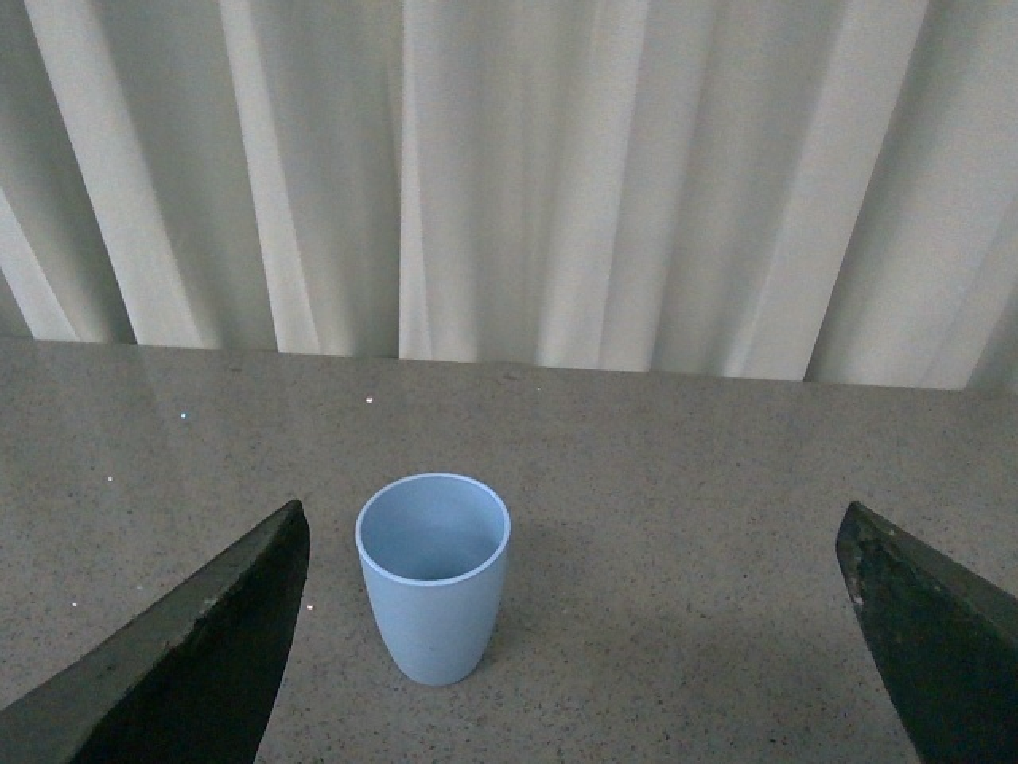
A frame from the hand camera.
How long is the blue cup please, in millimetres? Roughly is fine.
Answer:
roughly 118 mm
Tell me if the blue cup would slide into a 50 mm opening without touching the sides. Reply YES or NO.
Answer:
NO
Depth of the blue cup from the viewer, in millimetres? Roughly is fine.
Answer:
roughly 385 mm
